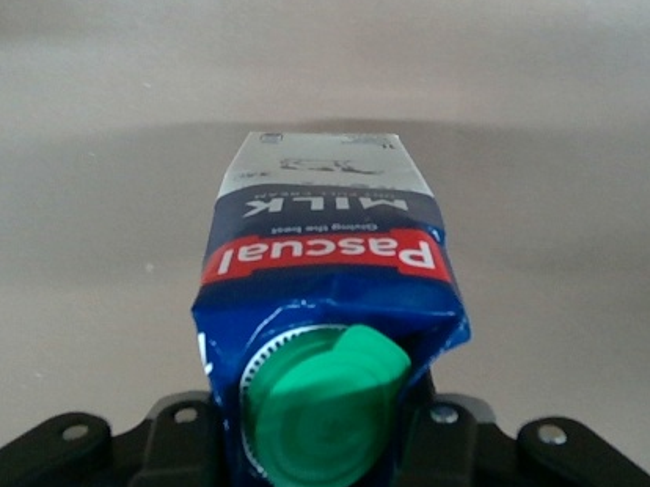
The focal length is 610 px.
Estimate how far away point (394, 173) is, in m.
0.22
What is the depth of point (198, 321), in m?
0.12
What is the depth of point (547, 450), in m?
0.10
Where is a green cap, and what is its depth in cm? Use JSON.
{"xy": [325, 407], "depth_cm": 11.8}
